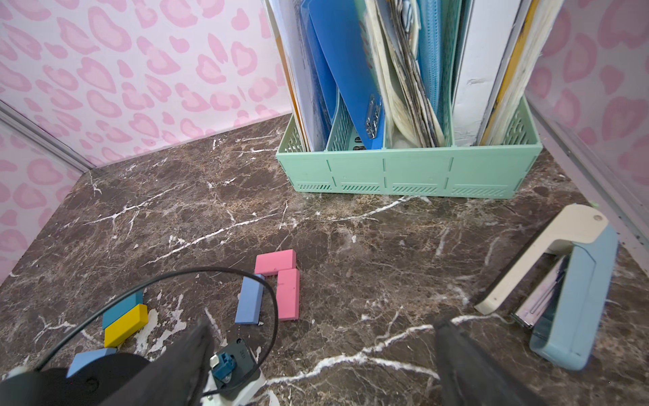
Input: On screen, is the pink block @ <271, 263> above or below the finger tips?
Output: above
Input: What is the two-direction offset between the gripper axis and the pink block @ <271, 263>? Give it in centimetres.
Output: 7.8cm to the left / 13.9cm down
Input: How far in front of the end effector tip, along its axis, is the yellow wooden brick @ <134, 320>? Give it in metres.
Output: ~0.176m
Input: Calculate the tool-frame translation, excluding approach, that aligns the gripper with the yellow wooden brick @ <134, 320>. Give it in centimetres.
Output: 29.6cm to the left / 22.3cm down
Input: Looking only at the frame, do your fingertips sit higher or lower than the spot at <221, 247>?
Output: lower
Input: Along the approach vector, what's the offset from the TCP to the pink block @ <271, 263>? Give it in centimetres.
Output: ~20.5cm
